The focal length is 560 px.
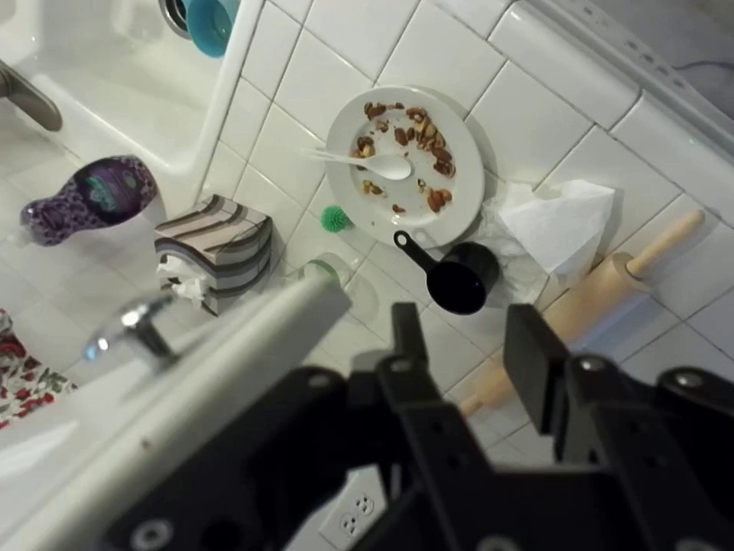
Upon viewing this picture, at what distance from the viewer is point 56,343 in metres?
0.80

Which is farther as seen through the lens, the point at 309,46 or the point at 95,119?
the point at 95,119

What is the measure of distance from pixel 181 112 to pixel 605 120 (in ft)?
2.46

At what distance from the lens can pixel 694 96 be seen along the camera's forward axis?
63.5cm

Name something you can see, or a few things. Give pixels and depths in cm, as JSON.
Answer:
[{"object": "tissue box", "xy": [216, 245], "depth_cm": 77.9}]

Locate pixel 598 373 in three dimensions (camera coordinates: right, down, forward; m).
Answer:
(0.051, 0.022, 0.124)

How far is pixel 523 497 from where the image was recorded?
9.0 centimetres

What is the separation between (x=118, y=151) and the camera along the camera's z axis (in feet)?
3.13

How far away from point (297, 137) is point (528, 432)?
1.785 ft

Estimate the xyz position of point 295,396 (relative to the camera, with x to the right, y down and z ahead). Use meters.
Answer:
(-0.015, 0.025, 0.114)

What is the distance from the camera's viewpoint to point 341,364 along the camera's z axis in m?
0.96

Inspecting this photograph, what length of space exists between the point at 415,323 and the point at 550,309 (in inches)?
22.47

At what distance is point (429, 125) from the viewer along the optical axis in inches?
25.17

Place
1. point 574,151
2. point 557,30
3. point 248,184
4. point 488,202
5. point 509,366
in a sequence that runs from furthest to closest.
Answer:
point 248,184
point 488,202
point 574,151
point 557,30
point 509,366

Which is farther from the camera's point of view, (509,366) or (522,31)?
(522,31)

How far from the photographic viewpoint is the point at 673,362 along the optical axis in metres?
0.67

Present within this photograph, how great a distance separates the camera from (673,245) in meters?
0.56

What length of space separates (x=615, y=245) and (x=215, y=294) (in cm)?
52.9
